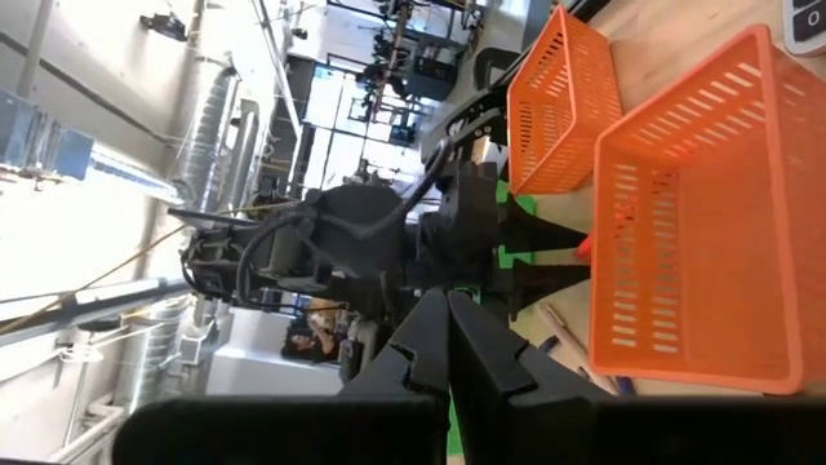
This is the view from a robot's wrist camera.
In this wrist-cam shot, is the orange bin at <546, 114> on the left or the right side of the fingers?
The lateral correction needed for the orange bin at <546, 114> is to the right.
